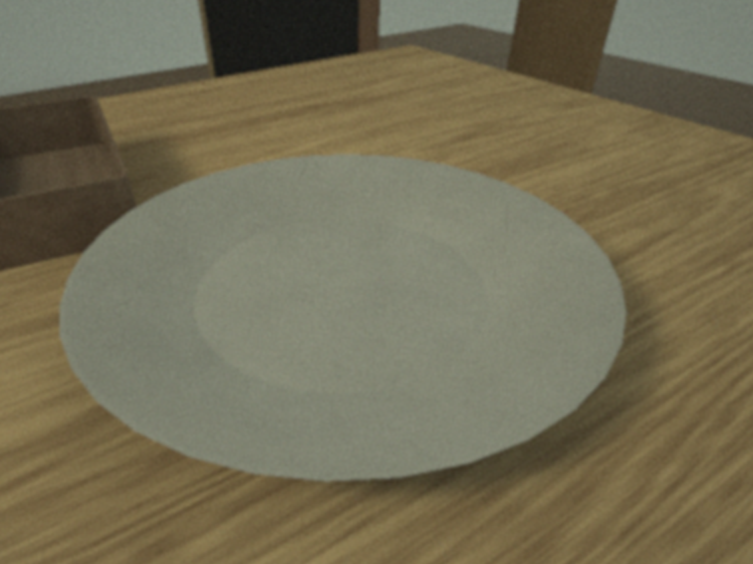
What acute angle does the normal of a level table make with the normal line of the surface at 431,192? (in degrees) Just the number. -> 24
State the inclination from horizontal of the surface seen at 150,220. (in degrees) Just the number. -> 24
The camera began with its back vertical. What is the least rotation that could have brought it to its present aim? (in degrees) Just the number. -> 35
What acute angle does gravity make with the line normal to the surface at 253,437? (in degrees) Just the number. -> 24
